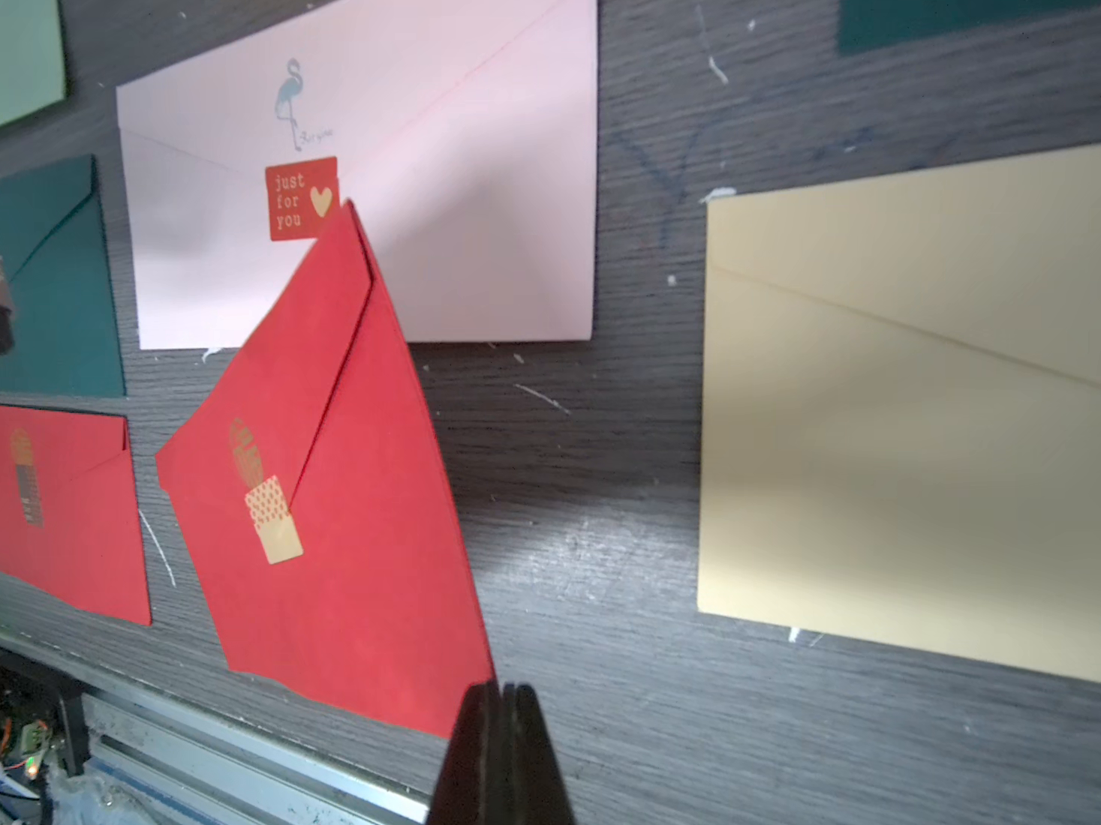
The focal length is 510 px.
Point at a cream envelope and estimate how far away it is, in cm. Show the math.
Position in the image: (972, 436)
Opposite edges: (977, 163), (977, 659)
Size in the image = 659 - 163 = 496 px
True size ≈ 11.0 cm
Distance = focal length * true size / size in the image = 510 * 11.0 / 496 = 11.3 cm
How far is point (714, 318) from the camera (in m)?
0.139
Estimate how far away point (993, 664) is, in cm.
12.4
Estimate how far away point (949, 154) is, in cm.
11.4
